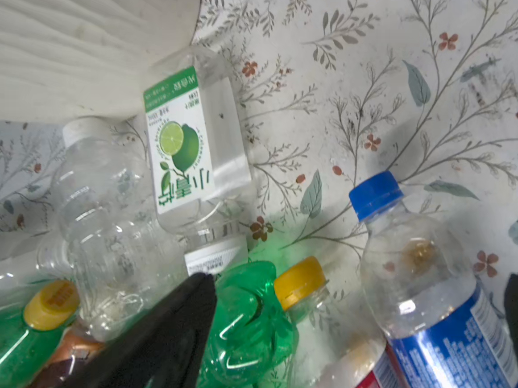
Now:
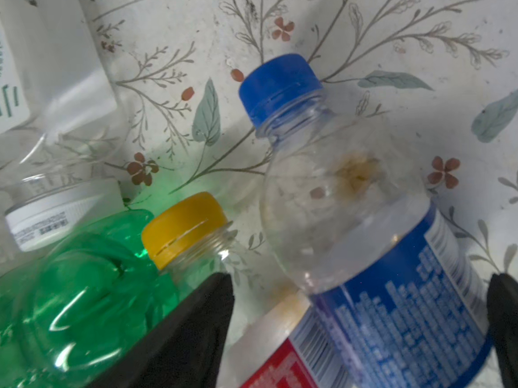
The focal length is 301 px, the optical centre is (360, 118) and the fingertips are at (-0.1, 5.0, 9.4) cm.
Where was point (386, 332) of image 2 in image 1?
[443, 372]
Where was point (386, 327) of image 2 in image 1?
[443, 369]
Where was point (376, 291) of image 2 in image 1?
[437, 342]
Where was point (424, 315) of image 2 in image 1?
[469, 365]
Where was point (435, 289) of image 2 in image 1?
[476, 349]
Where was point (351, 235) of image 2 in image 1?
[416, 300]
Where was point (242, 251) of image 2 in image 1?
[329, 303]
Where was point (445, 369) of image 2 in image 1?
out of view
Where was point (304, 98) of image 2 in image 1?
[392, 202]
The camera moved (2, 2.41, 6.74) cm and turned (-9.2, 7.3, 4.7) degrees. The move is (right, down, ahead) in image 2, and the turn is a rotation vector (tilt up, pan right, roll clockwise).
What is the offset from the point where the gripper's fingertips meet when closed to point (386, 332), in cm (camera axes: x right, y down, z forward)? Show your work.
Same point in image 1: (443, 372)
Lens distortion: small, but non-square pixels can throw off triangulation
Depth ≈ 8.6 cm
Right of the camera ≈ 0.7 cm
Down from the camera ≈ 5.7 cm
From the fingertips = (right, down, depth) - fingertips = (0.7, 5.7, 8.6) - (-0.1, 5.0, 9.4) = (0.8, 0.7, -0.8) cm
Between the fingers? yes
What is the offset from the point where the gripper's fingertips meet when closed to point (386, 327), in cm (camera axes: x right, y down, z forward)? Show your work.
Same point in image 1: (443, 369)
Lens distortion: small, but non-square pixels can throw off triangulation
Depth ≈ 8.6 cm
Right of the camera ≈ 0.8 cm
Down from the camera ≈ 5.6 cm
From the fingertips = (right, down, depth) - fingertips = (0.8, 5.6, 8.6) - (-0.1, 5.0, 9.4) = (0.9, 0.6, -0.8) cm
Between the fingers? yes
